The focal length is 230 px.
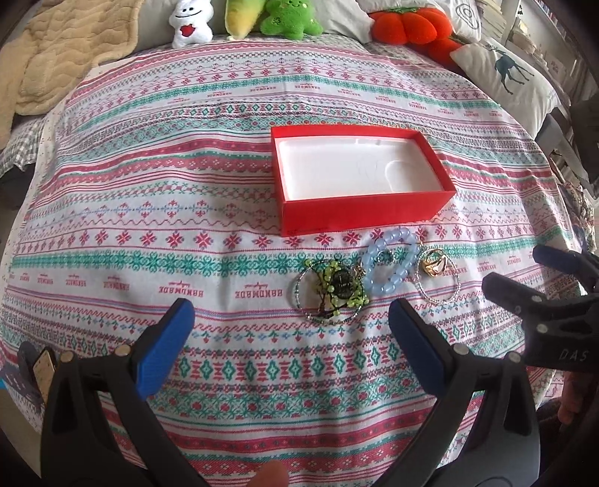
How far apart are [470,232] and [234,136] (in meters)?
0.33

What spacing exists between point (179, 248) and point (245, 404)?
5.78 inches

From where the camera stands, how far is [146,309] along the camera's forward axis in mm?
167

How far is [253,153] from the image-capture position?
0.26 m

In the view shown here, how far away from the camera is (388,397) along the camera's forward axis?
0.15m

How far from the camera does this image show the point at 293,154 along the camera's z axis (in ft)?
0.70

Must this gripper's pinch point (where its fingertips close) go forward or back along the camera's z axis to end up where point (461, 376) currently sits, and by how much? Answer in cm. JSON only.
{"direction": "back", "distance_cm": 8.3}

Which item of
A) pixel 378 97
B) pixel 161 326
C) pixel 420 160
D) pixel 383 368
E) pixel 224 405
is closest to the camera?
pixel 161 326

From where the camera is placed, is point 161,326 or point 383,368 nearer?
point 161,326

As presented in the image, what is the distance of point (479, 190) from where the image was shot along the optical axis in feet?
0.86

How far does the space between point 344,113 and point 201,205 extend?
0.23m

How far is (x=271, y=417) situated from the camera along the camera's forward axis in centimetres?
13.9

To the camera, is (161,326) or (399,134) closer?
(161,326)

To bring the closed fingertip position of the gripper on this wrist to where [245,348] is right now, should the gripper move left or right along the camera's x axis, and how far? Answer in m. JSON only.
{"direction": "left", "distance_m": 0.035}

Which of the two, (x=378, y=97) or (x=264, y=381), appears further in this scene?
(x=378, y=97)

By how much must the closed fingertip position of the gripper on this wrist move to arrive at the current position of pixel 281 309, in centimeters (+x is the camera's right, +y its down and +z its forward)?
(-0.7, 2.7, 5.7)

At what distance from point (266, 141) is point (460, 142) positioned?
0.35 meters

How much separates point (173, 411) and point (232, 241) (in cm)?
16.3

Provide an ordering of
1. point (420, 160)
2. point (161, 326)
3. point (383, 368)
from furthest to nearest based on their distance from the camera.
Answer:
point (420, 160) > point (383, 368) > point (161, 326)

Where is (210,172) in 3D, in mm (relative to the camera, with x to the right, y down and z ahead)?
(-88, -71, 238)

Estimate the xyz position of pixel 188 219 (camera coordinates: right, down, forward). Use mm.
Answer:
(-96, -16, 205)

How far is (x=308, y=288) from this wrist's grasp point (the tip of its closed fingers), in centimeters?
7.0

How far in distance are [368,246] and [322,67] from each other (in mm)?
331

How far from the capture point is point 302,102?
0.945ft

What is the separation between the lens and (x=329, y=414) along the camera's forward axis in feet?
0.46

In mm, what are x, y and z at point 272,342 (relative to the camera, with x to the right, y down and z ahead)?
(-14, 85, 170)

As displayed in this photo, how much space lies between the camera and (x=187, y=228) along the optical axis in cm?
20.3
